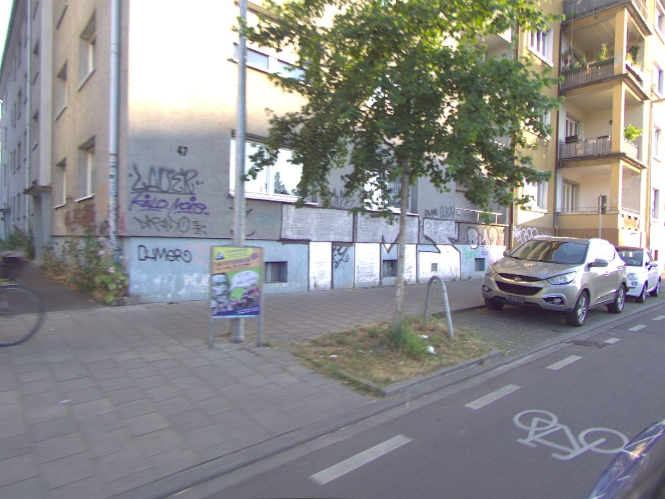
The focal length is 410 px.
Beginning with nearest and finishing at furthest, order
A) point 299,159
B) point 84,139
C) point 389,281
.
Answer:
point 299,159
point 84,139
point 389,281

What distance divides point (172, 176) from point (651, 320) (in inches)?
394

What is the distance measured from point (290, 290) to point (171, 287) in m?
2.94

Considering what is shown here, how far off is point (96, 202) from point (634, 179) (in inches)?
977

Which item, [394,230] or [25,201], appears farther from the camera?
[25,201]

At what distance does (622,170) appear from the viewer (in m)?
19.3

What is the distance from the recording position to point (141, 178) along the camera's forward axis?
23.7 ft

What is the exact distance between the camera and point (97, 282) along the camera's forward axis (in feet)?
23.8

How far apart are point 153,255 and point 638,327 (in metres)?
9.21

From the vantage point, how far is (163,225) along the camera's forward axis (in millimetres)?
7542

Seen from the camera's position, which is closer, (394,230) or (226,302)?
(226,302)

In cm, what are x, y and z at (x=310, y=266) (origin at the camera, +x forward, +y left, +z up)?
(1016, 55, -41)

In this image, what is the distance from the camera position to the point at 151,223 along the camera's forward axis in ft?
24.1

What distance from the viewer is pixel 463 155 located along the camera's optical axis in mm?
4738

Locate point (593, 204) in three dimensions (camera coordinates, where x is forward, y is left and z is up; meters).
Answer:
(23.59, -14.18, 2.37)

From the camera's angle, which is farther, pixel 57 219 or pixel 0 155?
pixel 0 155

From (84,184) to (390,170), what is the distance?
8787 millimetres

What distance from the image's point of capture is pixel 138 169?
7.17m

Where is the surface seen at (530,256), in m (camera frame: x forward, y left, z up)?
(9.18, -4.22, -0.15)

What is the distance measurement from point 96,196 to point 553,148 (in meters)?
19.9

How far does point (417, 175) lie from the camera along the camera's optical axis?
7310 millimetres

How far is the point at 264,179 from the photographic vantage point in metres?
9.72

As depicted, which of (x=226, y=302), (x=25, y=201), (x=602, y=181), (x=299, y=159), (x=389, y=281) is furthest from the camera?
(x=602, y=181)
